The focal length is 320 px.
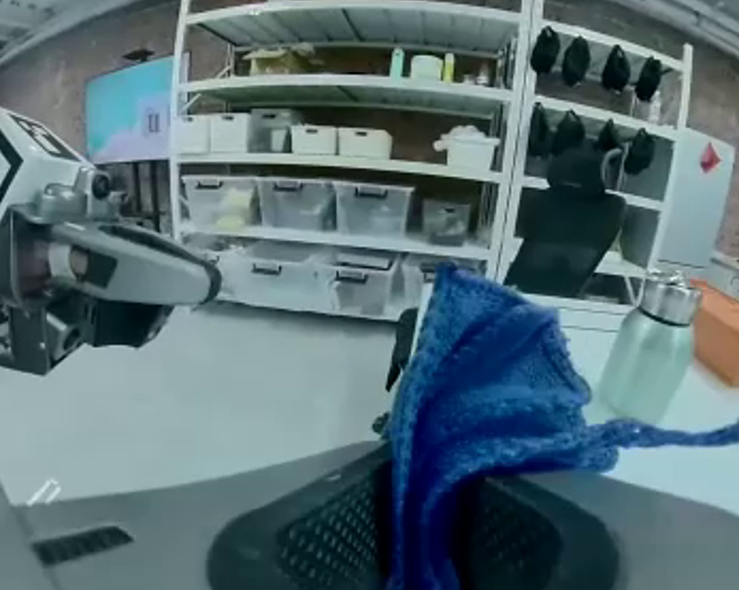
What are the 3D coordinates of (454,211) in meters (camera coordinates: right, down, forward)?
(0.442, -0.442, 1.629)

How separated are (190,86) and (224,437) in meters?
1.935

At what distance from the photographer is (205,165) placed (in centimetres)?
219.5

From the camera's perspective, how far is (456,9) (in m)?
1.275

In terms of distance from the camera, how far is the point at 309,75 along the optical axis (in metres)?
1.530

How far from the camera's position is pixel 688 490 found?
0.153 meters

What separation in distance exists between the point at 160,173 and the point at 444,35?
232.0cm

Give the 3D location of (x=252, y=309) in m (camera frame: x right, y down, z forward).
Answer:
(-0.829, 0.106, 2.283)

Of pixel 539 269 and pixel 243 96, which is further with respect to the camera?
pixel 243 96

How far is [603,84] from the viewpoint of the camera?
1228mm

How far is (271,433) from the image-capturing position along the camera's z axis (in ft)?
4.338

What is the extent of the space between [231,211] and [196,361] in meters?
0.879

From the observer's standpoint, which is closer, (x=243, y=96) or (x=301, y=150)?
(x=301, y=150)

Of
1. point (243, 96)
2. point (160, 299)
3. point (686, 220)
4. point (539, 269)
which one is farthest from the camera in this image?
point (243, 96)

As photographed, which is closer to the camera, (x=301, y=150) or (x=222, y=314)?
(x=301, y=150)

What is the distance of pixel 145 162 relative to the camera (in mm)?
2315

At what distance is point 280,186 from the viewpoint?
1.795 metres

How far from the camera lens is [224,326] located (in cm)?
208.1

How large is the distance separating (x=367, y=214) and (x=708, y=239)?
86.99 inches

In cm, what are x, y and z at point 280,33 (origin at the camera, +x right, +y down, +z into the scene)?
(-66.9, -172.9, 181.5)

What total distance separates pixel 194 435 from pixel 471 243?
1666 mm

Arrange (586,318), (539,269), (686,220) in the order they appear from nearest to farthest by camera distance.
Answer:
(586,318)
(539,269)
(686,220)

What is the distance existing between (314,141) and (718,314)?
178.5 cm
